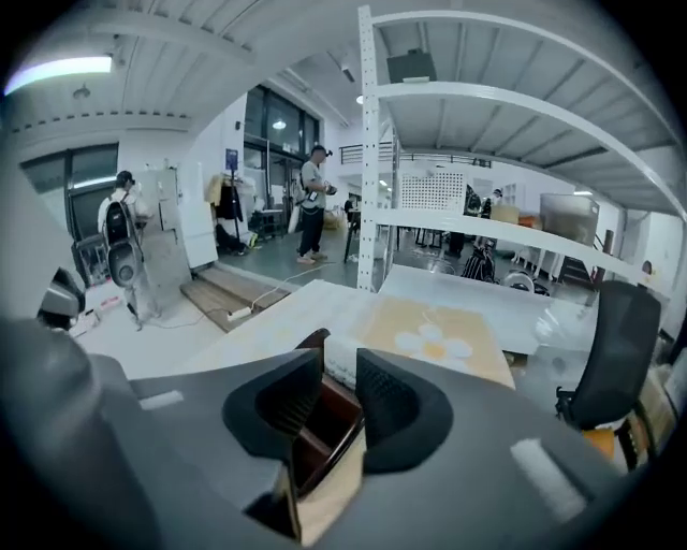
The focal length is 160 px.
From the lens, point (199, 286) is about 188.3 centimetres away.
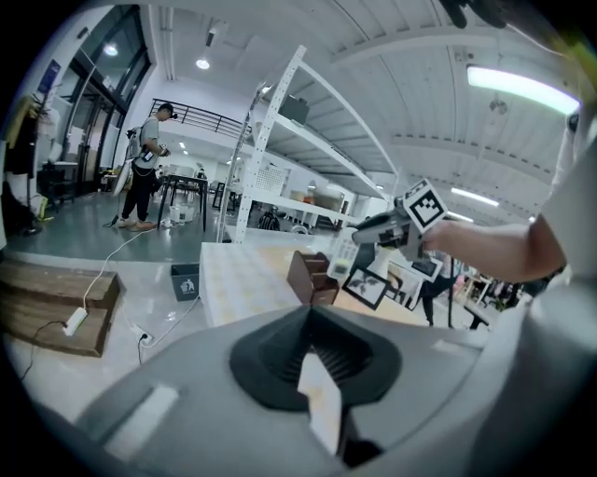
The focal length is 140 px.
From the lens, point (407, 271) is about 139.1 centimetres away.
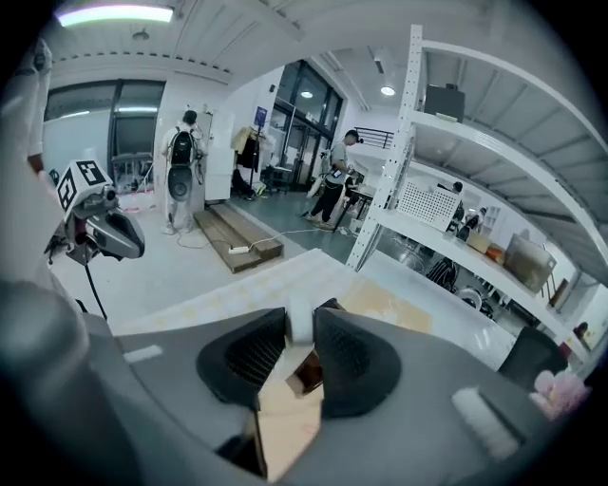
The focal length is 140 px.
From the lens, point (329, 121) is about 436.0 centimetres away.
